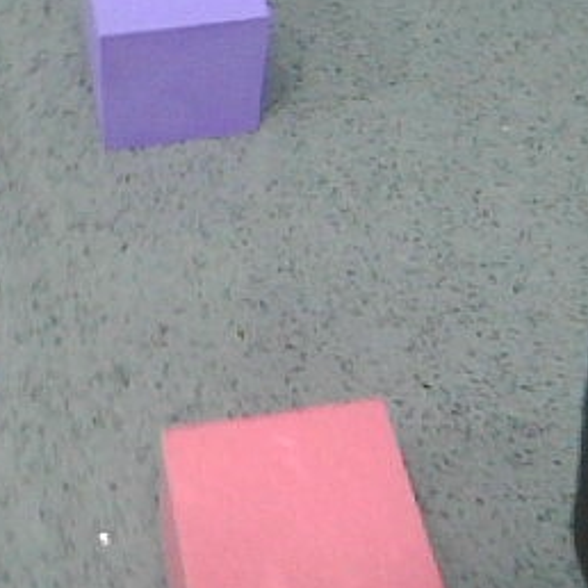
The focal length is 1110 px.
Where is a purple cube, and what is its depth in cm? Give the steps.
Pixel: (178, 21)
Edges: (88, 37), (269, 21)
Size in the image = sqrt((269 - 88)^2 + (37 - 21)^2) = 182 px
Actual size ≈ 6.3 cm
Distance = focal length * actual size / size in the image = 1110 * 6.3 / 182 = 38.4 cm
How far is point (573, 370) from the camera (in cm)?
36.7
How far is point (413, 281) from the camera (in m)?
0.389
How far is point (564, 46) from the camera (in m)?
0.469
